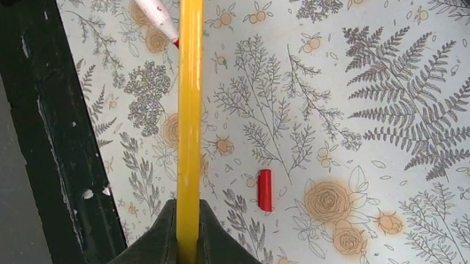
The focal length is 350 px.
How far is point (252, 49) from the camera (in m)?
0.35
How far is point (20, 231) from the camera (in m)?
0.48
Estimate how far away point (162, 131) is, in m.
0.40
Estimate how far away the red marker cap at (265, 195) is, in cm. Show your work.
Real size ≈ 4.1 cm
Endpoints: (265, 169), (265, 210)
Size in the image = 210 − 169 = 41 px
Distance = focal length × real size ÷ size in the image = 350 × 4.1 ÷ 41 = 35.0 cm
